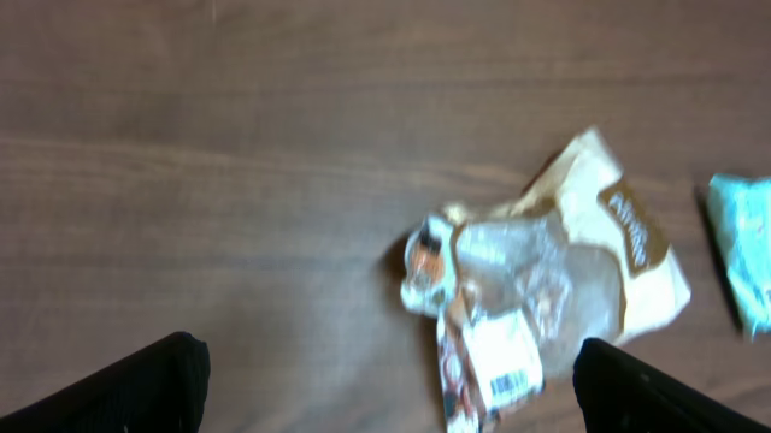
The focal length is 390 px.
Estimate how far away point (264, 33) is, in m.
0.285
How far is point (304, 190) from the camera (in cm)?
26.1
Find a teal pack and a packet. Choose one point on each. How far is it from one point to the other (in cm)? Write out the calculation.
Teal pack: pixel (740, 196), depth: about 30.9 cm
Packet: pixel (542, 272), depth: about 24.8 cm
Offset in the image plane: about 19.0 cm
Depth offset = 30.9 - 24.8 = 6.1 cm
Straight-line distance = sqrt(offset in the image plane^2 + depth offset^2) = sqrt(19.0^2 + 6.1^2) = 20.0 cm
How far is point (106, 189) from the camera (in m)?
0.234
